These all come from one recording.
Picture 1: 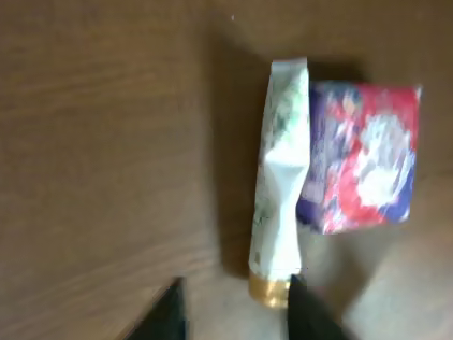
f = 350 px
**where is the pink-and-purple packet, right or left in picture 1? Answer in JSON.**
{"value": "right"}

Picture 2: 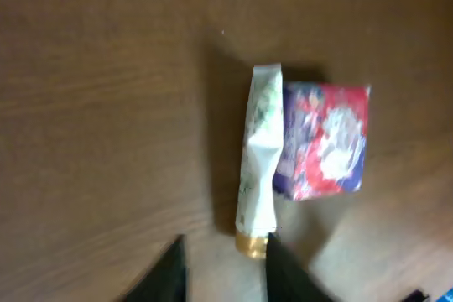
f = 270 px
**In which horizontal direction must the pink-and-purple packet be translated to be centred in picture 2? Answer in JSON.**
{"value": "left"}

